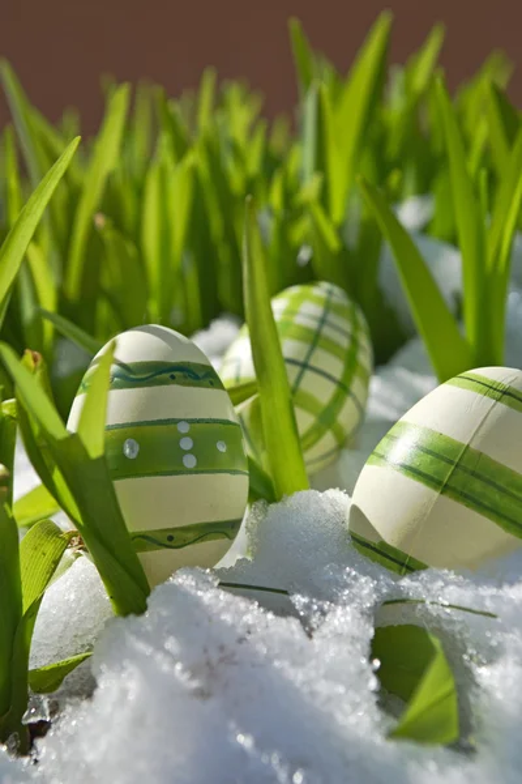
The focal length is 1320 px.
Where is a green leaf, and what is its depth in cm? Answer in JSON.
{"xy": [269, 369], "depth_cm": 31.5}
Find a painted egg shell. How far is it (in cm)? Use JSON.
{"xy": [172, 451], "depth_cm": 29.0}
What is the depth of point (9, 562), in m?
0.270
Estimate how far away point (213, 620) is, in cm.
26.5
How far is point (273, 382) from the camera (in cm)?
31.5
